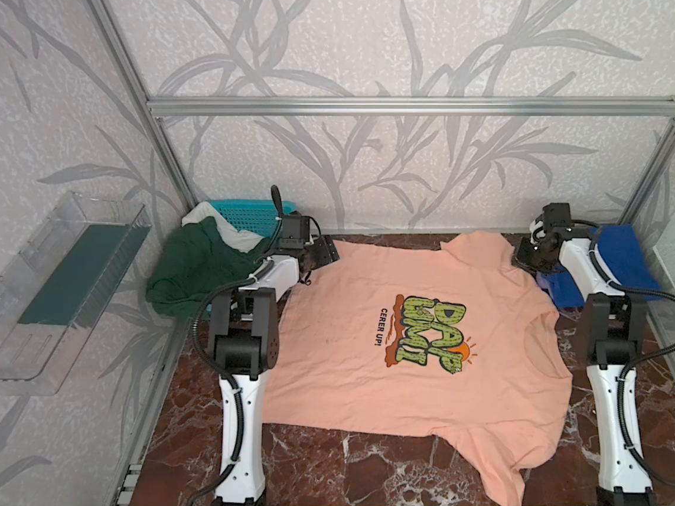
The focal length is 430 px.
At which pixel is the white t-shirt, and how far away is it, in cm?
(244, 241), 121.0 cm
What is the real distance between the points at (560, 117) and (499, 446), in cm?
75.2
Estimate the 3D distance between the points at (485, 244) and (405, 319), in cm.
34.3
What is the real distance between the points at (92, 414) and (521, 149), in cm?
109.2
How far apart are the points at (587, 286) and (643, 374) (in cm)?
34.6
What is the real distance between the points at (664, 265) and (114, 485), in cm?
120.2
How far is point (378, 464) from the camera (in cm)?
84.3
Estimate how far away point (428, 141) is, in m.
1.075
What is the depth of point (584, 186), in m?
1.180
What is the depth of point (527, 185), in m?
1.175
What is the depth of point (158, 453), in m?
0.860
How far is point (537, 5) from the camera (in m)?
0.843
